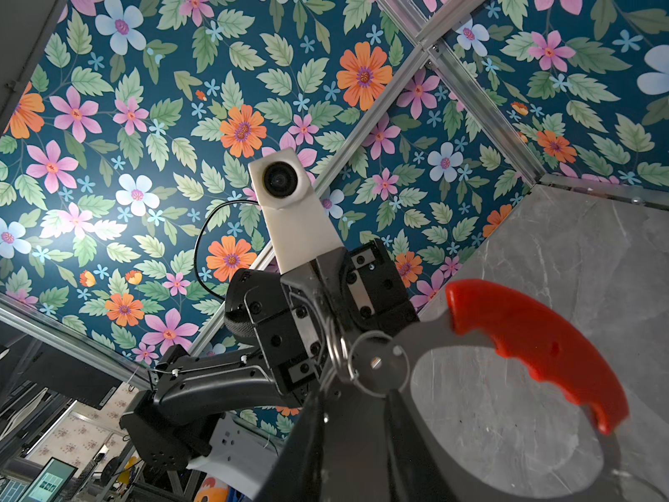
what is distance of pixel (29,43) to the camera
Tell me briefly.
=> From where the picture was taken, pixel (29,43) is about 54.6 centimeters away.
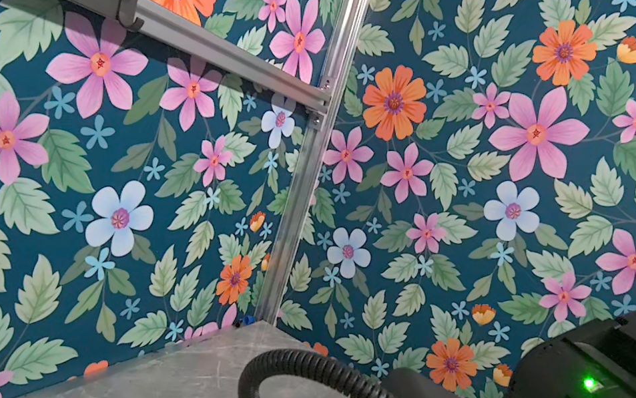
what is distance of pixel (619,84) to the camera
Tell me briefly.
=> From where the picture was taken, pixel (619,84) is about 62.7 centimeters away.
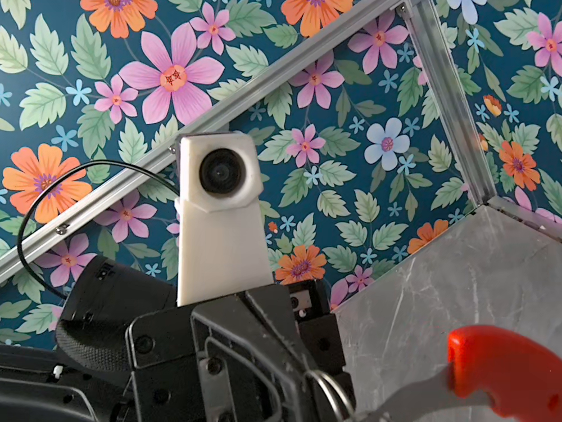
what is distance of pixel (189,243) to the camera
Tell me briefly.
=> From where the picture was taken, pixel (189,243) is about 19.0 centimeters away.
